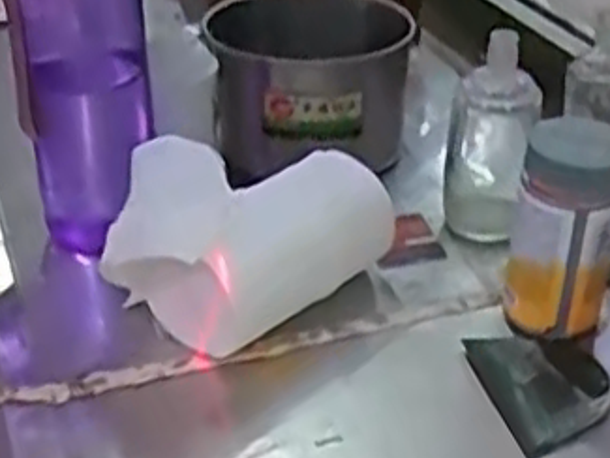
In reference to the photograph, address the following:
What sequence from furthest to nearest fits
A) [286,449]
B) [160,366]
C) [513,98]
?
[513,98]
[160,366]
[286,449]

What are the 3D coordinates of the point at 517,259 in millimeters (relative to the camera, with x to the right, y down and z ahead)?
(112, 16, 567)

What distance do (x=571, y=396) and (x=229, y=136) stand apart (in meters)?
0.319

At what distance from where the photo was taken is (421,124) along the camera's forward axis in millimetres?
866

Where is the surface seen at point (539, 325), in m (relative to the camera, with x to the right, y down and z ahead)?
(0.124, 0.051, 0.565)

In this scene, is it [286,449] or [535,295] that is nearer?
[286,449]

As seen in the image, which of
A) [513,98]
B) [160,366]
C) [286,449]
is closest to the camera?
[286,449]

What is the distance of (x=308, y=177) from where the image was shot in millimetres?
589

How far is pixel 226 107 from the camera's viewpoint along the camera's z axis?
714 millimetres

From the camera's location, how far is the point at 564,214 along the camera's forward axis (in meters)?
0.520

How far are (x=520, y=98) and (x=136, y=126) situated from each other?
22.3cm

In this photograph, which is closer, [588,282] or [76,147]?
[588,282]

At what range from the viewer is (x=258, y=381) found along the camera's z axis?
0.542 metres

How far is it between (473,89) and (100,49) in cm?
22.5

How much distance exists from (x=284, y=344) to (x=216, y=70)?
0.203 m

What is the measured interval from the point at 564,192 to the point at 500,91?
0.429ft

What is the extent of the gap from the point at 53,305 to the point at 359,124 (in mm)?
222

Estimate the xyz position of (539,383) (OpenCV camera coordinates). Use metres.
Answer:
(0.115, 0.076, 0.525)

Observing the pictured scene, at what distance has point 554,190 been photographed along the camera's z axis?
51.2 cm

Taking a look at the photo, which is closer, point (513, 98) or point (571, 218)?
point (571, 218)

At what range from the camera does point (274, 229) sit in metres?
0.562

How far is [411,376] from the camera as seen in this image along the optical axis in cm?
53.9

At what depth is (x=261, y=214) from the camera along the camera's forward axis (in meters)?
0.561
